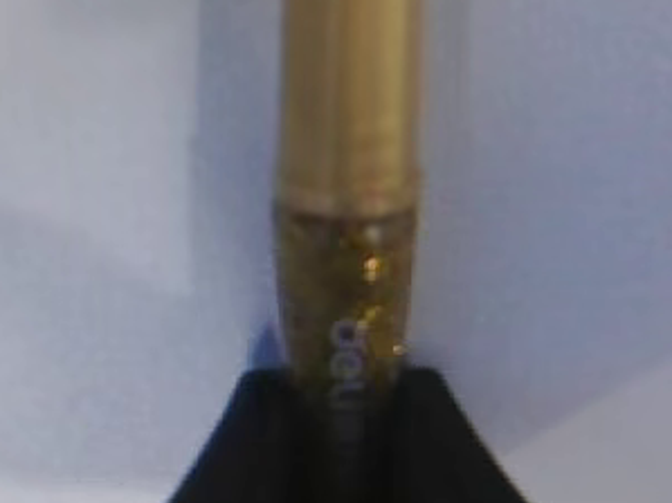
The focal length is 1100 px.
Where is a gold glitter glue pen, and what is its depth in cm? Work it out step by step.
Pixel: (347, 189)
Endpoints: (278, 292), (409, 297)
Size in pixels = sqrt((409 - 278)^2 + (297 - 292)^2) = 131 px
True size ≈ 1.3 cm
Depth = focal length * true size / size in pixels = 1100 * 1.3 / 131 = 10.9 cm
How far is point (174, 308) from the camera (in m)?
0.116
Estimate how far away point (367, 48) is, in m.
0.099
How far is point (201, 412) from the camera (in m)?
0.121
